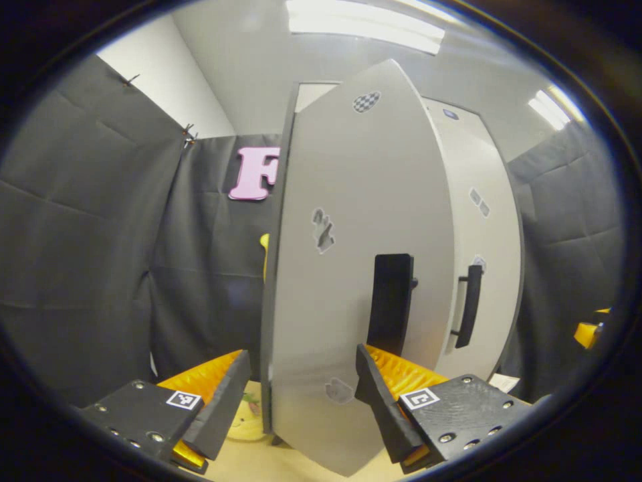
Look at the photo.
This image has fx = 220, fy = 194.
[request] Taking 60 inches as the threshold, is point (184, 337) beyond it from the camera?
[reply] nope
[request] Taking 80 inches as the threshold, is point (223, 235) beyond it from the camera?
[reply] nope
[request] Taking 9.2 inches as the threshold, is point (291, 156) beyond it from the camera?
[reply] yep
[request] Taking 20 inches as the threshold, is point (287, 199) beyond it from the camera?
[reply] nope
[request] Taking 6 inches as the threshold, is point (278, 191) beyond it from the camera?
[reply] yep
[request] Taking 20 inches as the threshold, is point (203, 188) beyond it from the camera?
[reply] yep
